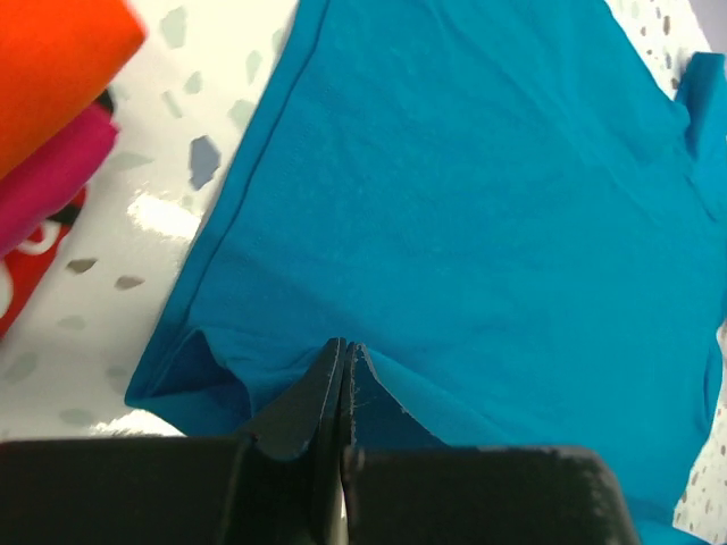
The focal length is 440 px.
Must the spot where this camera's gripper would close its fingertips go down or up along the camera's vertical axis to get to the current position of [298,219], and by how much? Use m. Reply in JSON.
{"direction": "up", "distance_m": 0.051}

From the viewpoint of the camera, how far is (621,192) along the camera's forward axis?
37.4 cm

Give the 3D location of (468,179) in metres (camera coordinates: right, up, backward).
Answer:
(0.060, 0.059, -0.270)

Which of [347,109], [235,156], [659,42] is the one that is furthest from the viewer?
[659,42]

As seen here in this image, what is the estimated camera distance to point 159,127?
17.0 cm

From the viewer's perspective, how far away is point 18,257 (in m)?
0.124

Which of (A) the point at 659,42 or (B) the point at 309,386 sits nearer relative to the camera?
(B) the point at 309,386

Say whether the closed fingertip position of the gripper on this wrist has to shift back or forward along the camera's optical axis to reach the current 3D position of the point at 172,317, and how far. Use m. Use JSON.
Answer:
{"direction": "forward", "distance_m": 0.028}

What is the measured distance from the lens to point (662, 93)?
40.7cm

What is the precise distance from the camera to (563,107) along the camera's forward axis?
0.316 m

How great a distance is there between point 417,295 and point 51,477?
0.745 ft

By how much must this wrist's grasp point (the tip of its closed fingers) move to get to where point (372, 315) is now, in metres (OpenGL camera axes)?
(0.009, 0.004, -0.088)

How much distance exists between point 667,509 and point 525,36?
512 millimetres

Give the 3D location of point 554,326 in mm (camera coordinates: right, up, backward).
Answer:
(139, -38, -334)

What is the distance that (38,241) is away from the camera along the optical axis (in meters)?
0.127

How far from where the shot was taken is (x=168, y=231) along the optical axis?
0.175 m

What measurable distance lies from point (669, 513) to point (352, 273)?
506 millimetres

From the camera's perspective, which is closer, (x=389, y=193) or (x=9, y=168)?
(x=9, y=168)

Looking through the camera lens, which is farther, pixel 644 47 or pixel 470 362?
pixel 644 47

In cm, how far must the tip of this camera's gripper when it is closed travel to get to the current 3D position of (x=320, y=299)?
7.2

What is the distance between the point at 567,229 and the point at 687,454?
1.210 feet

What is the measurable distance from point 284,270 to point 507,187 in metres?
0.164

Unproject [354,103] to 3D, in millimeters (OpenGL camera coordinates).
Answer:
(-8, 86, -221)

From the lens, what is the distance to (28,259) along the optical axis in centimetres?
12.8

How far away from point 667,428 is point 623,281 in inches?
7.98

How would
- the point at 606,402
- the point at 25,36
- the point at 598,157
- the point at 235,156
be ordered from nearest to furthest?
the point at 25,36, the point at 235,156, the point at 598,157, the point at 606,402

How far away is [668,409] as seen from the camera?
46.7cm
